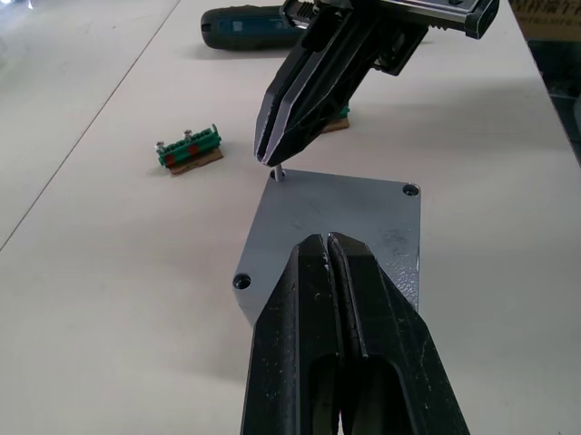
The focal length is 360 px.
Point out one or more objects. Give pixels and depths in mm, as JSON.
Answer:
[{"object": "thin screw", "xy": [277, 173], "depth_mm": 174}]

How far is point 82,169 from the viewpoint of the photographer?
287 millimetres

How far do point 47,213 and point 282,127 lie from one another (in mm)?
212

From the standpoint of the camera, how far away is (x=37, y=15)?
466 mm

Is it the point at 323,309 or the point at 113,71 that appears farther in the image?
the point at 113,71

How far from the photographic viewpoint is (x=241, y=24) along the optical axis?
0.35m

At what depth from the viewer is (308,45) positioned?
0.16 metres

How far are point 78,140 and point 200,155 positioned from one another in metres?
0.12

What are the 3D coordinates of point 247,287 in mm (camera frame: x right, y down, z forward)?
(-17, 28, 143)

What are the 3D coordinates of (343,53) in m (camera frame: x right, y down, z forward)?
(0.023, -0.069, 0.150)

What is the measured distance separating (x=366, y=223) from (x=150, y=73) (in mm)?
309

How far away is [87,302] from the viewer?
0.22 metres

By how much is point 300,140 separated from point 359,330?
113 mm

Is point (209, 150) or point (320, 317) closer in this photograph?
point (320, 317)

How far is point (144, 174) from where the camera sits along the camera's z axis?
27.8cm

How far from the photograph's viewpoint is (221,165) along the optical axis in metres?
0.28

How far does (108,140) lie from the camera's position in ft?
1.00

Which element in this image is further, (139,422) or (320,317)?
(139,422)
